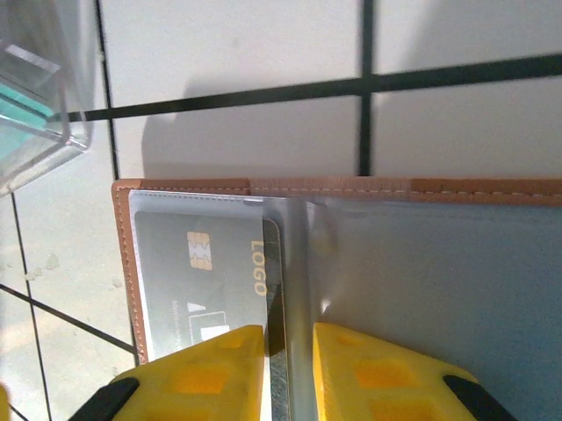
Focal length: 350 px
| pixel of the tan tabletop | Not in frame. |
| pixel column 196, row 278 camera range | 4 inches. |
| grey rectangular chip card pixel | column 206, row 281 |
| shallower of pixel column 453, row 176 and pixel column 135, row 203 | Pixel column 453, row 176. |
